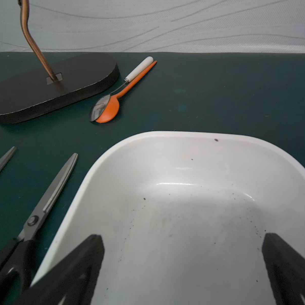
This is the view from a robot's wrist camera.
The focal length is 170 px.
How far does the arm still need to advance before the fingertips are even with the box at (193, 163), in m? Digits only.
0.078
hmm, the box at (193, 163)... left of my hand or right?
right
